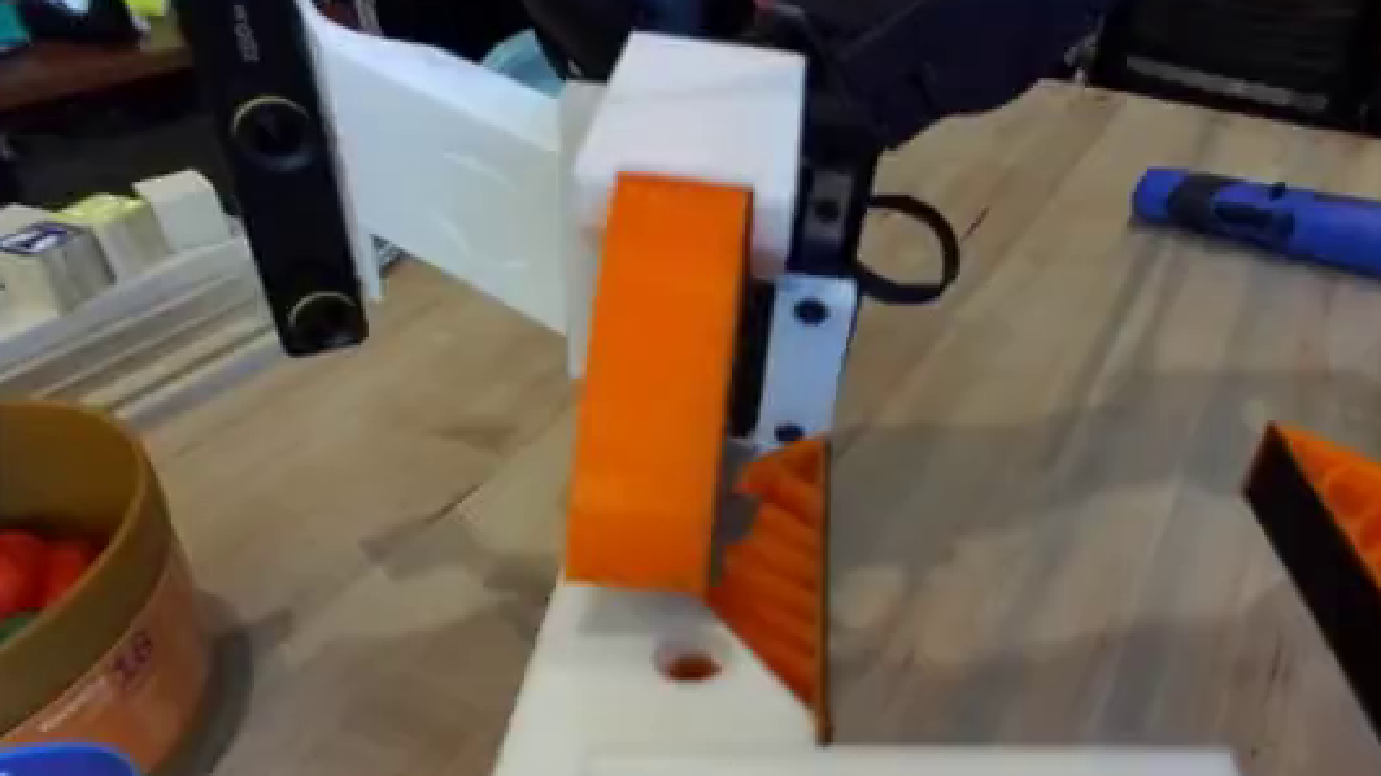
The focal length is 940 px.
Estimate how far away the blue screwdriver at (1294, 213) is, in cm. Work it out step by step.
Physical size ≈ 4.3 cm
Endpoints: (1287, 256), (1299, 189)
Apparent size = √((1299 - 1287)² + (256 - 189)²) = 68 px
Depth = focal length × physical size / apparent size = 940 × 4.3 / 68 = 59.4 cm
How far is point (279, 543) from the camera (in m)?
0.397
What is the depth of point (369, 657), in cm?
35.2
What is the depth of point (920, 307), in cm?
56.8
